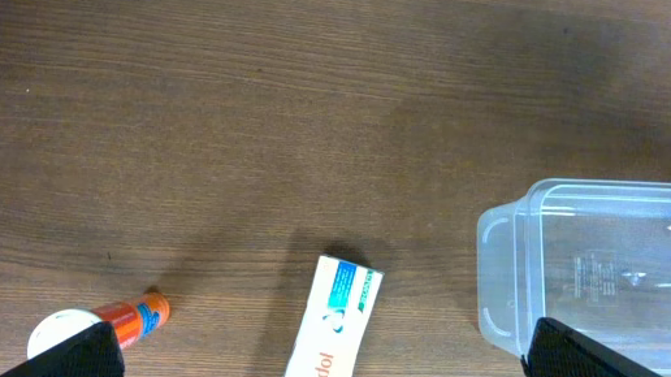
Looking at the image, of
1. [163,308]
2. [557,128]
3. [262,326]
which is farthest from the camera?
[557,128]

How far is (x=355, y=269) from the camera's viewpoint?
1.036 feet

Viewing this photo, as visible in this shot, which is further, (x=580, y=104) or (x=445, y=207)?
(x=580, y=104)

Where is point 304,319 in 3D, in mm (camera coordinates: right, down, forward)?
(-23, 96, 308)

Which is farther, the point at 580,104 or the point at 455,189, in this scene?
the point at 580,104

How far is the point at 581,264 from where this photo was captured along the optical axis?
37.4 centimetres

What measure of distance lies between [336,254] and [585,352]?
0.905 ft

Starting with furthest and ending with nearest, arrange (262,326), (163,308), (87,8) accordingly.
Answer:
(87,8) → (262,326) → (163,308)

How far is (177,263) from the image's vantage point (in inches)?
12.96

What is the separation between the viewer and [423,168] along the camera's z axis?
37.1 centimetres

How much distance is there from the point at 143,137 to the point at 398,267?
0.773 ft

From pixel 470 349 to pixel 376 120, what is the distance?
0.209 metres

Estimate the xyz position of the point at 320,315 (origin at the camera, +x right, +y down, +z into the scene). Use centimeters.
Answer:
(-1.1, 9.3, 30.7)

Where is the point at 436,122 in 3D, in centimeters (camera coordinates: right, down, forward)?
(9.0, -5.9, 38.0)

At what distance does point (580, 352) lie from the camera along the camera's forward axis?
0.077m

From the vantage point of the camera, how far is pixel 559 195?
27.7 cm

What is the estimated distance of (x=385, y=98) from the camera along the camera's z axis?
0.377 metres

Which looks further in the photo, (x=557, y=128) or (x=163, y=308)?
(x=557, y=128)

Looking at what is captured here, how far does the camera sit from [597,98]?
40.7 centimetres

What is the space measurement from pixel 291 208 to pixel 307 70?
0.402ft

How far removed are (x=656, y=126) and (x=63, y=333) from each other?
0.504 meters

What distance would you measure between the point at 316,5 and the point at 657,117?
34.5 cm

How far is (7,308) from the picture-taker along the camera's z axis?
30.7 cm
